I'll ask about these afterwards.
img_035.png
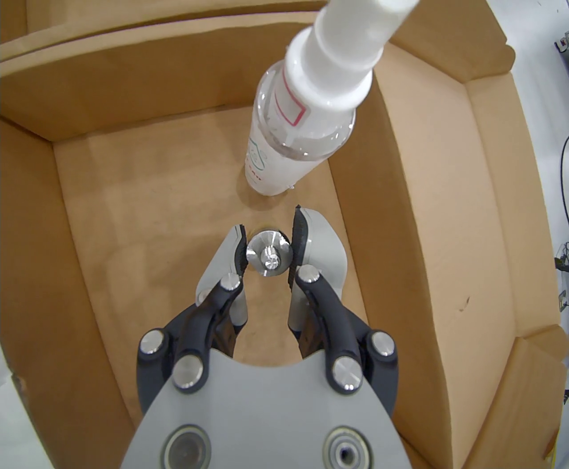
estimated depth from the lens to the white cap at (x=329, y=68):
5 centimetres
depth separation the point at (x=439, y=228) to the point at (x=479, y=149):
8 centimetres
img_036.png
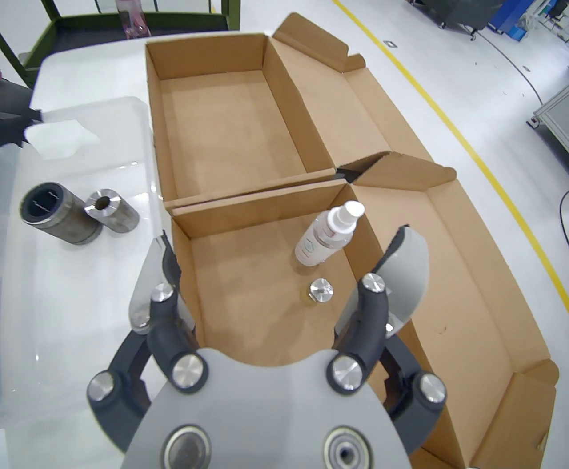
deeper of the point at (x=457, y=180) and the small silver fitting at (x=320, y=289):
the point at (x=457, y=180)
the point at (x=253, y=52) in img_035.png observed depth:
12 centimetres
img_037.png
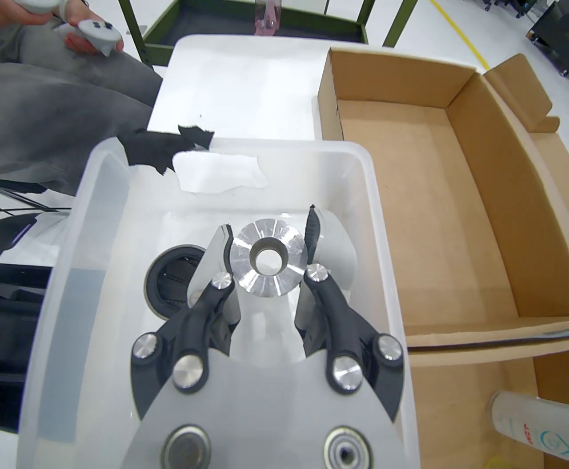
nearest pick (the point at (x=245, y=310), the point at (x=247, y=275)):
the point at (x=247, y=275)
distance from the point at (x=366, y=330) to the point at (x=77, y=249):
16 centimetres
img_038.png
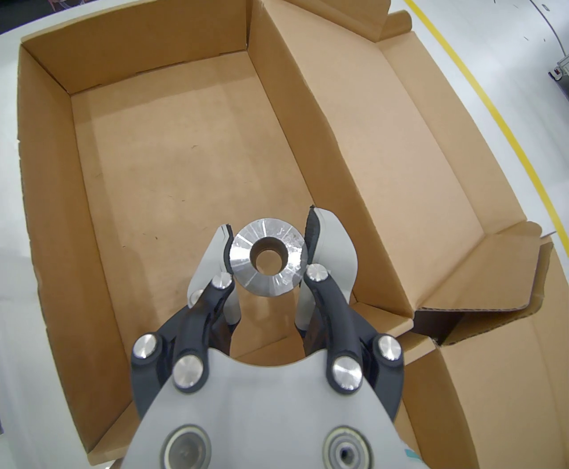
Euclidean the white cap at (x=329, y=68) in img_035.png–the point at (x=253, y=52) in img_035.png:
10 centimetres
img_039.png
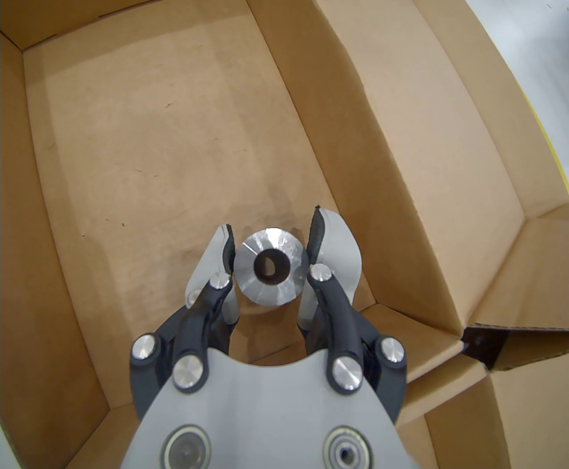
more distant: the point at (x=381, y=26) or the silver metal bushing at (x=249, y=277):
the point at (x=381, y=26)
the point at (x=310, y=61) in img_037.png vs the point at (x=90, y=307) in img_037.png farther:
the point at (x=310, y=61) in img_037.png
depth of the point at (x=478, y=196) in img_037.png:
26 centimetres
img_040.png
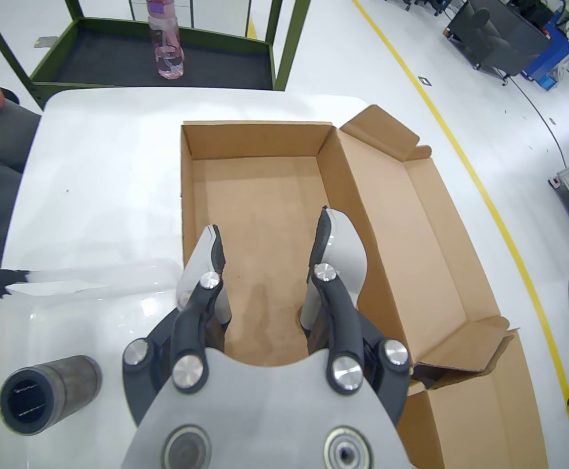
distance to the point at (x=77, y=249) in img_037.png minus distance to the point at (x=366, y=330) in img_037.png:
5 centimetres
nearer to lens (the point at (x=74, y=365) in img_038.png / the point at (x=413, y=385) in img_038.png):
the point at (x=74, y=365) in img_038.png
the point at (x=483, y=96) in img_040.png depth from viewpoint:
208 centimetres
